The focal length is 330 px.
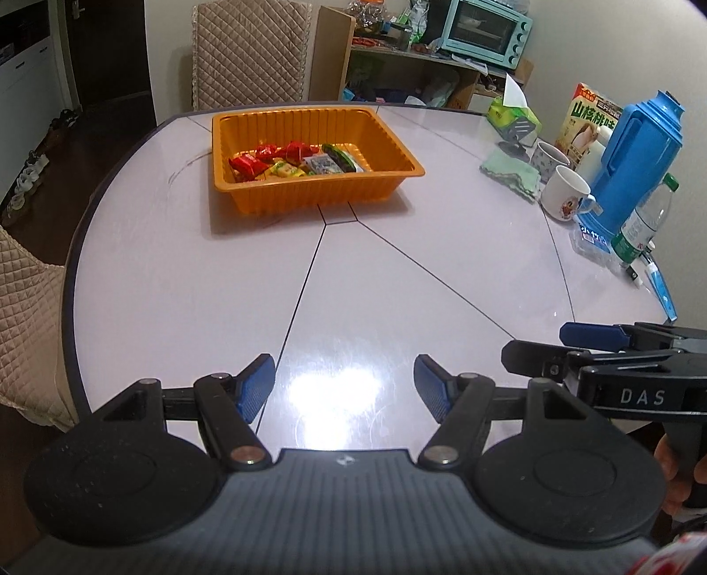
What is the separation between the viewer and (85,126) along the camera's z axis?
183.1cm

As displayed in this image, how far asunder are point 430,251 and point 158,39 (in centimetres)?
140.6

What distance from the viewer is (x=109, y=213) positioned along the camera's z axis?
388 mm

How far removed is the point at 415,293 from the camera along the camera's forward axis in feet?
1.263

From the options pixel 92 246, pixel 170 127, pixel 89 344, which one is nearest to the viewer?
pixel 89 344

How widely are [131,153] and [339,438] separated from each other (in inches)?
22.66

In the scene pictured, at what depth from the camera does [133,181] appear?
43.4 centimetres

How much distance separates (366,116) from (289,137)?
13.9 cm

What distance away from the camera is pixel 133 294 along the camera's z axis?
1.058ft

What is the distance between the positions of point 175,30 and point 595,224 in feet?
5.174

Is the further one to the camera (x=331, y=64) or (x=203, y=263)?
(x=331, y=64)

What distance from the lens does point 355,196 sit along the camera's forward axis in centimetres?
45.5

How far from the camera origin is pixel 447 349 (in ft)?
1.133

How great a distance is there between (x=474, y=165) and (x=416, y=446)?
54.6 centimetres

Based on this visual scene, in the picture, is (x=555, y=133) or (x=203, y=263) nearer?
(x=203, y=263)

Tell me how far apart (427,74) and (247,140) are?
1310 mm

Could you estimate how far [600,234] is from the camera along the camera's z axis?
53.5cm

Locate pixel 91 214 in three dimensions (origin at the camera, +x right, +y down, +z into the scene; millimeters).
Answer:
(-385, -100, 382)

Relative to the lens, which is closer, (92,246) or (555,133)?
(92,246)

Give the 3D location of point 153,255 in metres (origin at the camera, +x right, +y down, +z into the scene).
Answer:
(-0.237, -0.030, 0.358)

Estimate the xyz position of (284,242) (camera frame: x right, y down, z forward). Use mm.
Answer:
(-76, -47, 402)

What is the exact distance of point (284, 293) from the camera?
0.357m

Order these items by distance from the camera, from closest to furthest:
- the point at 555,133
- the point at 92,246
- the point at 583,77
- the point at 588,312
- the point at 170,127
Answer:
the point at 92,246, the point at 588,312, the point at 170,127, the point at 583,77, the point at 555,133
